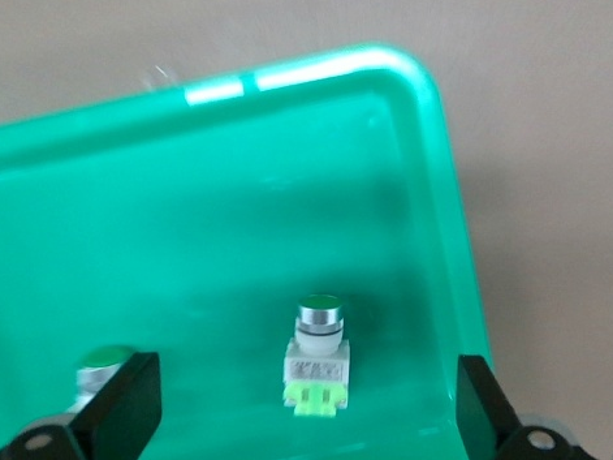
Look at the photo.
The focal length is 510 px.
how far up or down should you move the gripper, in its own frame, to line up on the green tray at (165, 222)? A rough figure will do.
up by 2 cm
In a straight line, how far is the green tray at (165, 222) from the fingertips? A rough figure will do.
17 cm
